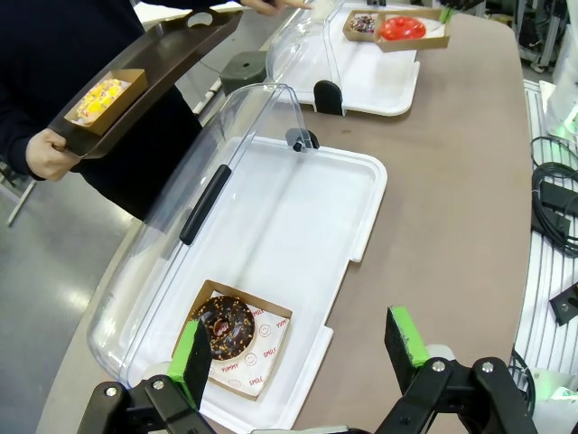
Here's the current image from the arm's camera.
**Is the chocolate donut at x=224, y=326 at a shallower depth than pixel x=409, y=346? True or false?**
False.

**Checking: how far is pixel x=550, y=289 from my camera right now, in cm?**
49.2 centimetres.

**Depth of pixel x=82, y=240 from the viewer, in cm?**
182.3 centimetres.

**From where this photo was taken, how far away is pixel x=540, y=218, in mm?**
543 millimetres.

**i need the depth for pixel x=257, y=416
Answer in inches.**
15.2 inches.

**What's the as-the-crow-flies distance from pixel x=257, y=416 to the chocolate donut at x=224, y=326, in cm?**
13.3 centimetres.

